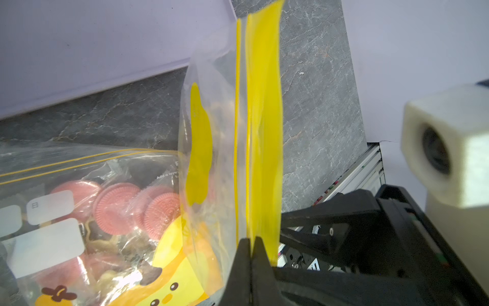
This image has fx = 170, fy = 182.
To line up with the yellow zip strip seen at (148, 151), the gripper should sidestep left.
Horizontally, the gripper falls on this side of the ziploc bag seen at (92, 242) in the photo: right
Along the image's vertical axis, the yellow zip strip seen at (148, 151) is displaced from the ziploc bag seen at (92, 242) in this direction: up.
